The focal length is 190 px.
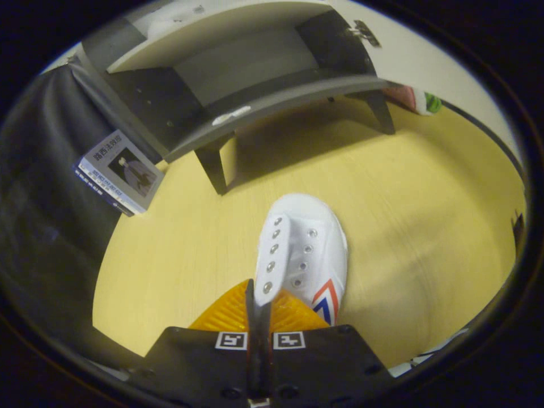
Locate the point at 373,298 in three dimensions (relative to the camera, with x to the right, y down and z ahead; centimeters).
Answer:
(9.6, 9.8, 13.1)

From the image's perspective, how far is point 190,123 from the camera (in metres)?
0.305

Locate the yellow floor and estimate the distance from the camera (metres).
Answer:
[403,215], 0.174 metres

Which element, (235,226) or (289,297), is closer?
(289,297)

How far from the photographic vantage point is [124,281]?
0.264m

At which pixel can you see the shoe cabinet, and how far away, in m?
[244, 73], 0.358 m

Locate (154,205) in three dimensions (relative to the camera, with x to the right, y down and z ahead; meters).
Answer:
(-0.300, 0.003, 0.411)

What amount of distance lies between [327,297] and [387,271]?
0.072 meters

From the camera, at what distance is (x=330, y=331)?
0.065 meters

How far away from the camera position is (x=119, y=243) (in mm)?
372

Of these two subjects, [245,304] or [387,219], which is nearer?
[245,304]

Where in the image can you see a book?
[119,179]

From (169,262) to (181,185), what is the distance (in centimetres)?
23.1

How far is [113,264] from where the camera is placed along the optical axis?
32.3 cm

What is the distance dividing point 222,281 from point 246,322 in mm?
131

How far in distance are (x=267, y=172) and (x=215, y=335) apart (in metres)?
0.275

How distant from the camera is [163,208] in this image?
0.376 metres

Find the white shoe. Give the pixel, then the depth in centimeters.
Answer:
[302, 255], 15.4 centimeters

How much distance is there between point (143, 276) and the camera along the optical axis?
252 millimetres

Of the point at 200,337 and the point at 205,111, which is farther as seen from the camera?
the point at 205,111

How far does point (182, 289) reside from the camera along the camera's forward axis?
0.685 feet
